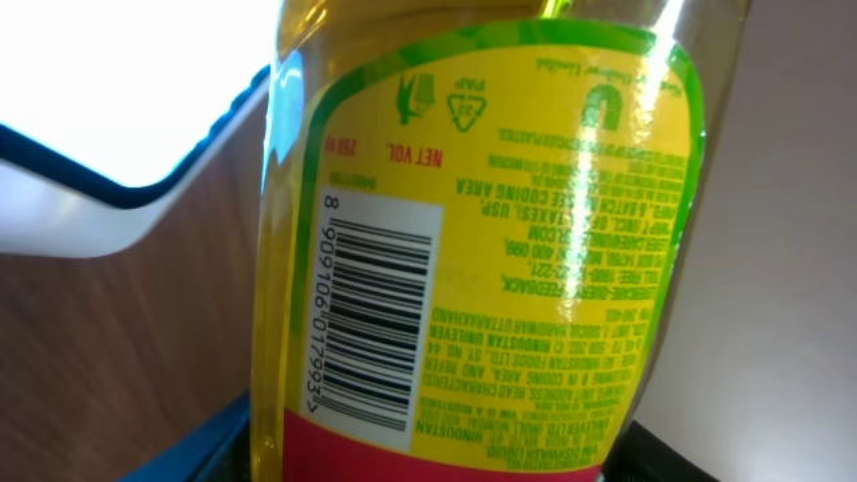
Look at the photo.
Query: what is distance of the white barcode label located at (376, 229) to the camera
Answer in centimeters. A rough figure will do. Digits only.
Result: 5
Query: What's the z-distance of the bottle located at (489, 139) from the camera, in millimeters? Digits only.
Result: 51
